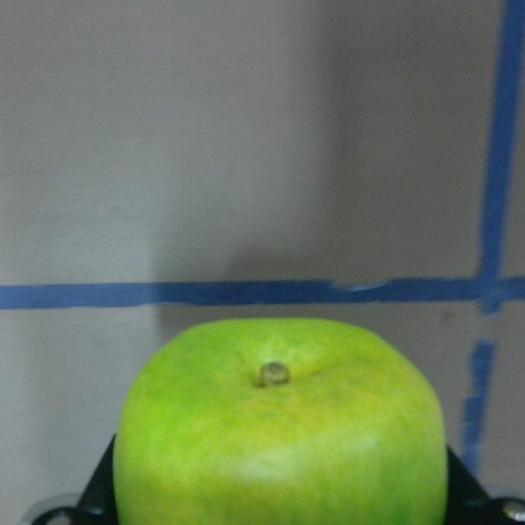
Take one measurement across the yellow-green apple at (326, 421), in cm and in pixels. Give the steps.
True size ~ 8.2 cm
Endpoints: (120, 421), (442, 421)
Size in pixels = 442 - 120 = 322 px
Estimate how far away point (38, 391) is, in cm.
20.8
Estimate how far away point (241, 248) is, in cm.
19.5
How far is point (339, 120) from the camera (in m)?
0.185
